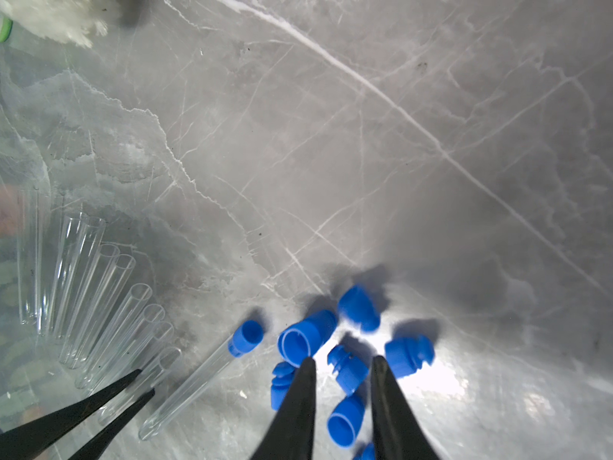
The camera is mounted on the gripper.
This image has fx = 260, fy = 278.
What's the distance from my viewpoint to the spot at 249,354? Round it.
18 cm
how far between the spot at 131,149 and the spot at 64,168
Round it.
12 cm
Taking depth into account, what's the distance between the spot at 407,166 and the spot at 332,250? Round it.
6 cm
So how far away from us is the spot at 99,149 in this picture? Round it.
26 cm
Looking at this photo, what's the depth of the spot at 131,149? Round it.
23 cm
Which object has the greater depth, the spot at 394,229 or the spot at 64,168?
the spot at 64,168
